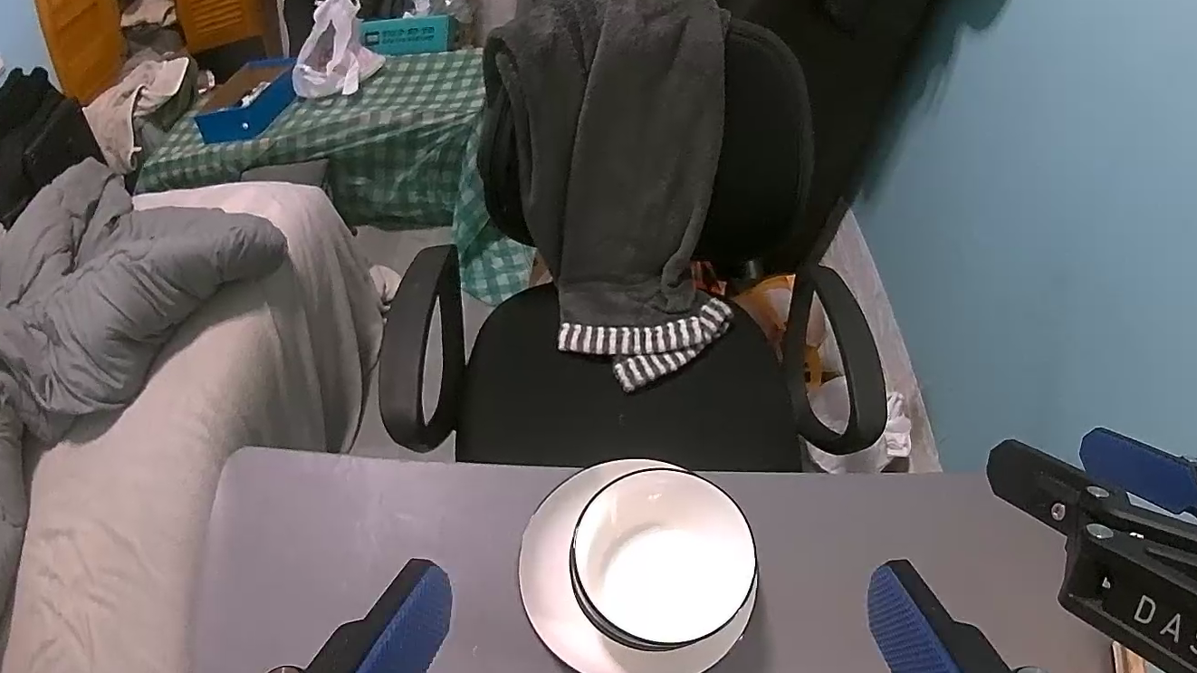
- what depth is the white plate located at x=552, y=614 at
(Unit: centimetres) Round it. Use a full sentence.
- The white plate located at x=552, y=614 has a depth from the camera of 38 centimetres.
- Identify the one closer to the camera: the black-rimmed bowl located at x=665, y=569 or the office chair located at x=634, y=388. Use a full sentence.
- Weighing the black-rimmed bowl located at x=665, y=569 against the office chair located at x=634, y=388 for camera distance, the nearer is the black-rimmed bowl.
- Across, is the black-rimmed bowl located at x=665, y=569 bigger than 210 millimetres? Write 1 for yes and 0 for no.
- 0
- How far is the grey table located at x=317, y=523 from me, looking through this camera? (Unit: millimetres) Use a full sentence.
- Along the camera's viewing axis, the grey table located at x=317, y=523 is 401 millimetres out.
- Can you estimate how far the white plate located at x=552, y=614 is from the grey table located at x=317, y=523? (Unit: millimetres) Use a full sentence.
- Measured in 3D, the distance from the grey table located at x=317, y=523 to the white plate located at x=552, y=614 is 220 millimetres.
